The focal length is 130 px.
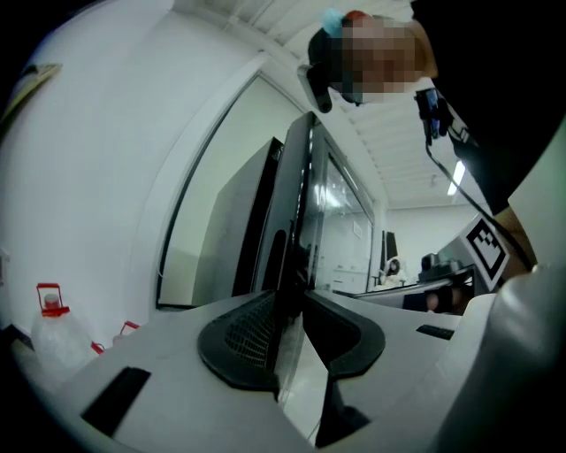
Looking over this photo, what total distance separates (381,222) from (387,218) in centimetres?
98.3

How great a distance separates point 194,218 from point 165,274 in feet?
1.12

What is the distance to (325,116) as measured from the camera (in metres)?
1.47

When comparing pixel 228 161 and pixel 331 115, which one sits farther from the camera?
pixel 331 115

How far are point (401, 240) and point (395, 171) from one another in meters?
2.04

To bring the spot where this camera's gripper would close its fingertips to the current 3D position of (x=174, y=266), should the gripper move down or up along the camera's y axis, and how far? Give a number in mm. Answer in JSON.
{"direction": "down", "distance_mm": 163}

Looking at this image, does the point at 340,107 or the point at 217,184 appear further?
the point at 340,107

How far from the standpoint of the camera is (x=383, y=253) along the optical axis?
8.935 ft

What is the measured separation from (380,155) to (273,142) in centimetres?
299.9

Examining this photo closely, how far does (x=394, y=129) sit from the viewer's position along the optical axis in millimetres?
1483

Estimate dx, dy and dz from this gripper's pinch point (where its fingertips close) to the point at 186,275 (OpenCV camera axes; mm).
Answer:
(-541, 218, 498)

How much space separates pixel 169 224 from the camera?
0.57 metres

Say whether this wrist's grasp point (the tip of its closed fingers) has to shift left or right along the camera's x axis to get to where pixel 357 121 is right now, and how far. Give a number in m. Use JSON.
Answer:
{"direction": "right", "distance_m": 1.138}

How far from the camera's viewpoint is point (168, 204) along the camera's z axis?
45.1 centimetres

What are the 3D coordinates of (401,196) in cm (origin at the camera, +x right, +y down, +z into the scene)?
(341.8, -84.5, 309.9)

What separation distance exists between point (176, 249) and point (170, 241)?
5.7 centimetres

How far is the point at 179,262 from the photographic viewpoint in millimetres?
595

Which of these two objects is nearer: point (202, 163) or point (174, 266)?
point (174, 266)

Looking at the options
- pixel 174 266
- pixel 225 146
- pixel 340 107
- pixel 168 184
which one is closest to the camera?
pixel 168 184

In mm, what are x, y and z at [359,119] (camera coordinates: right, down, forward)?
(1151, -1639, 1559)

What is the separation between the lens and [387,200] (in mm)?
3494

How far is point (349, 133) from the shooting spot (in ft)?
5.71

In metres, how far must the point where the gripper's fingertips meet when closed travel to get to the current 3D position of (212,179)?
0.84

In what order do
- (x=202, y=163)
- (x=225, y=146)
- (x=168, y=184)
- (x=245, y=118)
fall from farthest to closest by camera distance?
1. (x=245, y=118)
2. (x=225, y=146)
3. (x=202, y=163)
4. (x=168, y=184)

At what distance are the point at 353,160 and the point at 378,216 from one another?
1754 millimetres

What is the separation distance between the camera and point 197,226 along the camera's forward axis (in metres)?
0.67

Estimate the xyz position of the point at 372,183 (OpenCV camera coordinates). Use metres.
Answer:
(2.047, -0.980, 2.688)
